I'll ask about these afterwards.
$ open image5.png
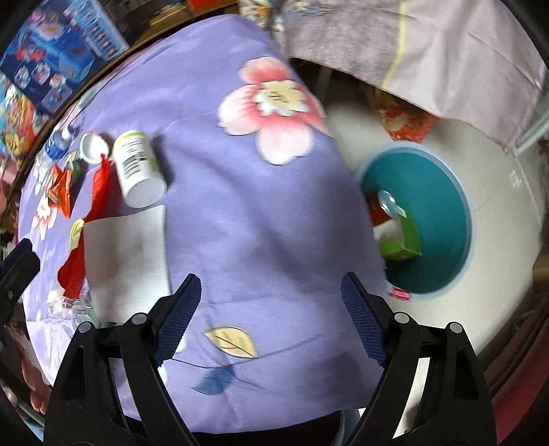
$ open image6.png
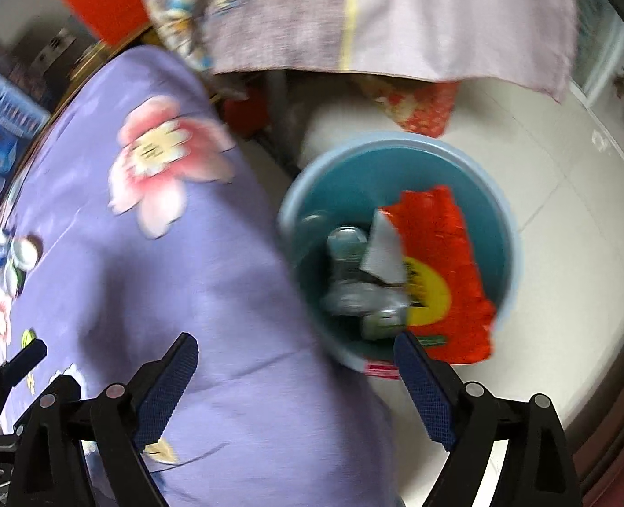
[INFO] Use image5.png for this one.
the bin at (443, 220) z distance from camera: 29.2cm
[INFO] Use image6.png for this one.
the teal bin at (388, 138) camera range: 25.3cm
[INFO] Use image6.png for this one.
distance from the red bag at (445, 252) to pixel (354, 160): 13.4cm
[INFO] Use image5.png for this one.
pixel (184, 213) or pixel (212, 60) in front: pixel (184, 213)
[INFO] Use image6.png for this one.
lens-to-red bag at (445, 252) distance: 25.6cm
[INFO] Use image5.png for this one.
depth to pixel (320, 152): 19.5cm
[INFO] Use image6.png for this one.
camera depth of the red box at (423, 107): 58.1cm
